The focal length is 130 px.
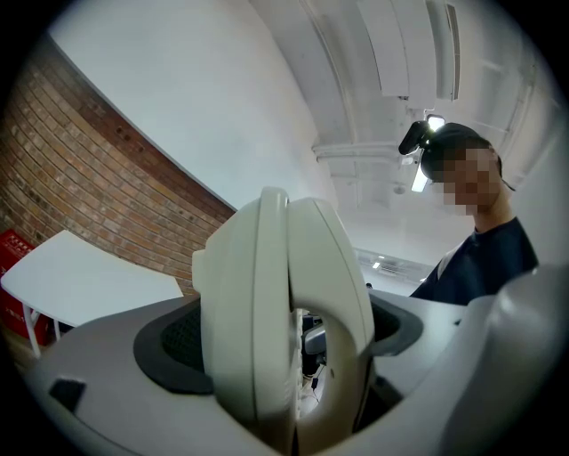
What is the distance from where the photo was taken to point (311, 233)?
89 mm

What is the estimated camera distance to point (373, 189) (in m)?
2.232

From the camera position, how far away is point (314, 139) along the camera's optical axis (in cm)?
170.7

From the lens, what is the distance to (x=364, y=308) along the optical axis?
0.063m

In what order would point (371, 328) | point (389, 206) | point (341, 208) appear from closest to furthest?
point (371, 328) → point (389, 206) → point (341, 208)

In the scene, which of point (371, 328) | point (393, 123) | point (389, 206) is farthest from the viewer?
point (389, 206)

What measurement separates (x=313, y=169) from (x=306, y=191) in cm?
37.2

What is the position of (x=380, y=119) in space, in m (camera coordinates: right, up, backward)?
(1.232, 1.409, -1.276)

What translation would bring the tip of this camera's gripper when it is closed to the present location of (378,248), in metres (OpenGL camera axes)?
(1.903, -0.391, -2.359)

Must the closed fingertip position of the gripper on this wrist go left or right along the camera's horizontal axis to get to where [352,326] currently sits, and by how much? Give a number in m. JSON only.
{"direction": "right", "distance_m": 0.030}

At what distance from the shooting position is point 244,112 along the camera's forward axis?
82.9cm

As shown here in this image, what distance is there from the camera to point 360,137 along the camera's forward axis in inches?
64.12

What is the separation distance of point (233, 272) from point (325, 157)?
2.085 m

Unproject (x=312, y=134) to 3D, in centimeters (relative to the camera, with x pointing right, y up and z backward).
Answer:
(36.3, 128.1, -164.8)

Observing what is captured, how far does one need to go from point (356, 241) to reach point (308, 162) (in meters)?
2.016

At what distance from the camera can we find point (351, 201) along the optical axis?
2.835 metres

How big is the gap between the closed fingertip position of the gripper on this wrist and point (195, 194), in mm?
1015

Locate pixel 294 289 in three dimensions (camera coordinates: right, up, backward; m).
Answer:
(0.005, -0.040, -0.080)

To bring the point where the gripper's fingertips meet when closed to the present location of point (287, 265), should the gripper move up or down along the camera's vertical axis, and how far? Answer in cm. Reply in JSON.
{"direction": "up", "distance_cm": 2.8}

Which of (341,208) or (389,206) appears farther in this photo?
(341,208)

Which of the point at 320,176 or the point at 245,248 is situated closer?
the point at 245,248

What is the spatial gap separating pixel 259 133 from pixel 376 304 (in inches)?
50.21

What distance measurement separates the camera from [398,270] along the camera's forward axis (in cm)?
329.7

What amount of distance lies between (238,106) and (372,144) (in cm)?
140.7

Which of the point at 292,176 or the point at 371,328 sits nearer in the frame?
the point at 371,328

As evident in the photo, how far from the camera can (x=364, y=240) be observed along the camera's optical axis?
267.6 centimetres

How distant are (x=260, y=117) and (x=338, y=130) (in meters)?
1.232
